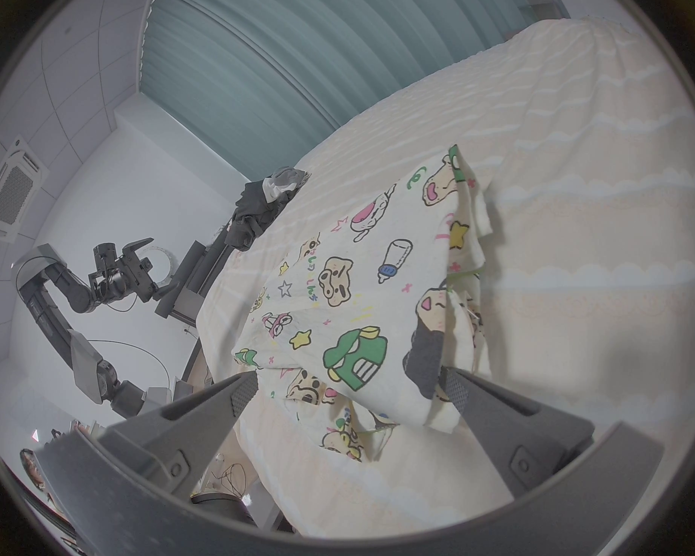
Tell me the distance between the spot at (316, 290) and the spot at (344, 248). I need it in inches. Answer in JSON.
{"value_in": 2.0}

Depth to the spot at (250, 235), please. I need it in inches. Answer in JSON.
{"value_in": 29.5}

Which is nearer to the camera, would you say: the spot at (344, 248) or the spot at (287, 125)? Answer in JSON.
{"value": "spot at (344, 248)"}

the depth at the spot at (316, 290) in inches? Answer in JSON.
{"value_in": 7.9}

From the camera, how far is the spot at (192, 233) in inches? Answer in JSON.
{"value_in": 83.2}

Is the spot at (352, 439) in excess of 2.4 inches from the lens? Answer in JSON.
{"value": true}

